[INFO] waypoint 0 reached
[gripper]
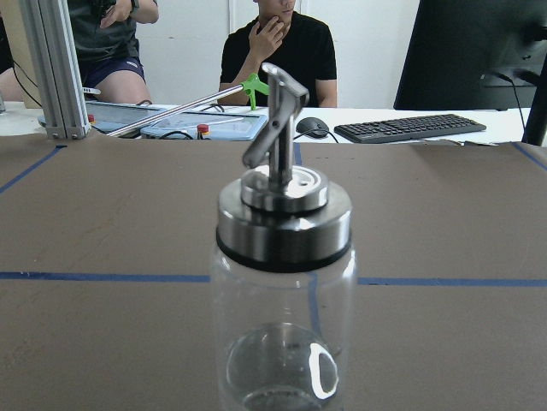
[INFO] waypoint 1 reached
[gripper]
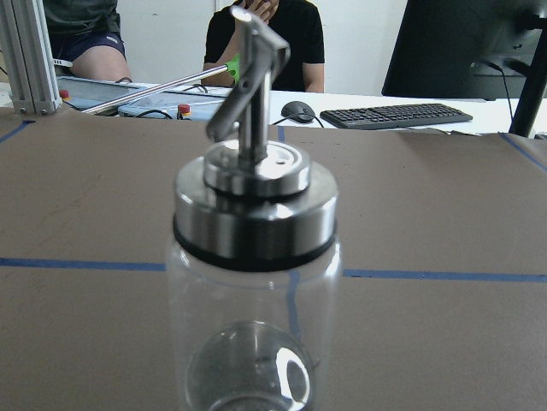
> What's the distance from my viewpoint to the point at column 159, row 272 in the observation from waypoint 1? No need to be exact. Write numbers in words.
three hundred thirty-four millimetres
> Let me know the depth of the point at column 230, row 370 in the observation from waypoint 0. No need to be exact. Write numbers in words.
one hundred fifty-eight millimetres
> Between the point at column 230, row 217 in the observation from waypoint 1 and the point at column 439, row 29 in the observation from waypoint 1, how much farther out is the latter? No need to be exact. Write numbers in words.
six hundred twenty-six millimetres
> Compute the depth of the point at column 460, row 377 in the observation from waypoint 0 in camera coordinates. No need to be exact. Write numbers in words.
two hundred seventy-six millimetres
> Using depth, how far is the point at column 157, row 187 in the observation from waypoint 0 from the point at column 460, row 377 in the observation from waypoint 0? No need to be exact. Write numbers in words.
four hundred fourteen millimetres
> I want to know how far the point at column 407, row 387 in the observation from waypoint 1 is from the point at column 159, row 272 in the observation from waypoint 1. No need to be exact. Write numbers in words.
two hundred eight millimetres
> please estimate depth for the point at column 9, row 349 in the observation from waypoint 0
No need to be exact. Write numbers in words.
two hundred eighty-seven millimetres
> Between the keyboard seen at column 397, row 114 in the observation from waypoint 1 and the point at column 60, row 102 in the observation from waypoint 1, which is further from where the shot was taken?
the keyboard seen at column 397, row 114 in the observation from waypoint 1
